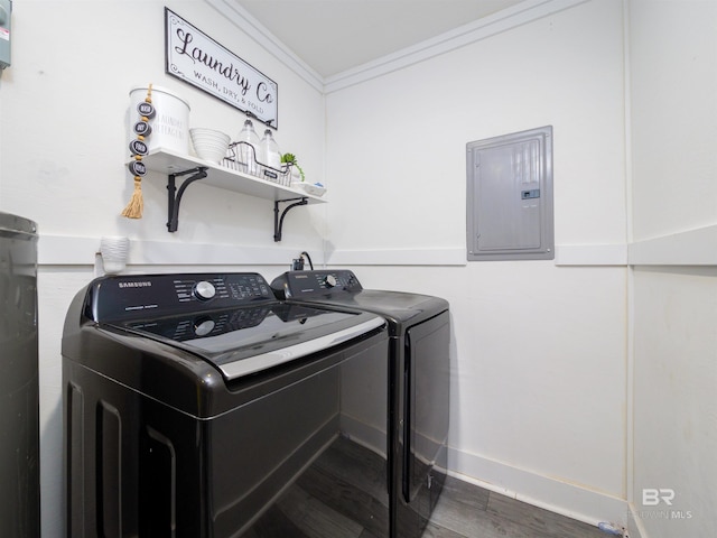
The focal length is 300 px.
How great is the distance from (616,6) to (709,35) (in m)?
0.87

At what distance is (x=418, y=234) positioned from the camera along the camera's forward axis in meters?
1.80

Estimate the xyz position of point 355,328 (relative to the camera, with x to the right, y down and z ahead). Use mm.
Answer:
(-8, 167, 845)

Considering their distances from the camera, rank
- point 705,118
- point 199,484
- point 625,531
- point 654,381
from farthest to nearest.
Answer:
point 625,531
point 654,381
point 705,118
point 199,484

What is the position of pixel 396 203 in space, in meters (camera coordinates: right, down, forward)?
(0.23, -0.41, 1.88)

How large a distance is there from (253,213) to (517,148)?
140 cm

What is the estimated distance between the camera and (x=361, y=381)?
33.7 inches

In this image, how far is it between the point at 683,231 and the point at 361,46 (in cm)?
178

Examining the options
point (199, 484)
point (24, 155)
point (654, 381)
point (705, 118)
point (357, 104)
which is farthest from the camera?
point (357, 104)

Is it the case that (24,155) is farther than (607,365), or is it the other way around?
(607,365)

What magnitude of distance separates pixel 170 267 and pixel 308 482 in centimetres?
101

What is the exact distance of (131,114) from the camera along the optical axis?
1083 mm

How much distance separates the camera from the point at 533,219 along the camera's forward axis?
4.83 ft

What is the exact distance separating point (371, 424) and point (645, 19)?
174 cm

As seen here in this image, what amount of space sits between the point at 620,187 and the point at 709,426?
0.99 meters

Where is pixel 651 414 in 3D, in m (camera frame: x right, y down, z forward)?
(1.06, 0.53, 1.10)

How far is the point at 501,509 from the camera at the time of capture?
56.0 inches

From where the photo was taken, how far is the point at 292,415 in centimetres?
64

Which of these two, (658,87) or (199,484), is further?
(658,87)

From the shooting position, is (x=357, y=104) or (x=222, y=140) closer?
(x=222, y=140)

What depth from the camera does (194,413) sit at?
19.8 inches

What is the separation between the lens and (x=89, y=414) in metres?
0.74

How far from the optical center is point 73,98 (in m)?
1.00
